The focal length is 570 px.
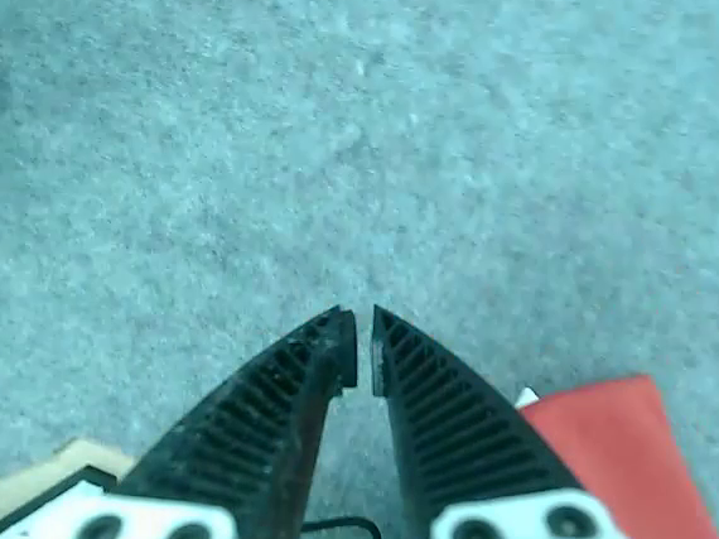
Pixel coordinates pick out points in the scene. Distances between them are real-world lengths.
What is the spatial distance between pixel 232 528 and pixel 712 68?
0.349m

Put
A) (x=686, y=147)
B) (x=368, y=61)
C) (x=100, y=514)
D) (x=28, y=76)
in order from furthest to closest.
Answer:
(x=686, y=147)
(x=368, y=61)
(x=28, y=76)
(x=100, y=514)

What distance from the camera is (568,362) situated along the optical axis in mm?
298

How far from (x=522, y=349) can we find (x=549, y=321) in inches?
0.79

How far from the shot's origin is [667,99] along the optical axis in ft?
1.006

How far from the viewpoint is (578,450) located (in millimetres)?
277

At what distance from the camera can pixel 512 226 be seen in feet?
0.939

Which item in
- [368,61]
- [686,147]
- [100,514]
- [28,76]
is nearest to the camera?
[100,514]

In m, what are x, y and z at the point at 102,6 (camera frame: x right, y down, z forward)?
(-0.107, -0.109, 0.239)

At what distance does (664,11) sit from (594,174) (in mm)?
98

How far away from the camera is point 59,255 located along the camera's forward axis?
0.784 feet

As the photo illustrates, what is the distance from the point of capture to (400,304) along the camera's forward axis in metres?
0.275

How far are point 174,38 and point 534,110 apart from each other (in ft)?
0.567

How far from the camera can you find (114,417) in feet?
0.809

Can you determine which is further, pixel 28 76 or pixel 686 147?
pixel 686 147

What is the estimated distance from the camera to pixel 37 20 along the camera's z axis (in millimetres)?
234

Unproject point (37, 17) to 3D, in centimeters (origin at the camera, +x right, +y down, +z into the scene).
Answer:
(-13.1, -10.3, 23.4)

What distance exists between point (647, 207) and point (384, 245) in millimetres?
147

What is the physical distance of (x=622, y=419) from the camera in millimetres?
287

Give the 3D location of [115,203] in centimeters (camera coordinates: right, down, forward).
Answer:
(-10.3, -2.8, 24.3)

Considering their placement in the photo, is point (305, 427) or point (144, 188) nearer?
point (305, 427)

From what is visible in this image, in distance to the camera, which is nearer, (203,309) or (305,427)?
(305,427)

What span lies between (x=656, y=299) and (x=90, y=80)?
0.970ft
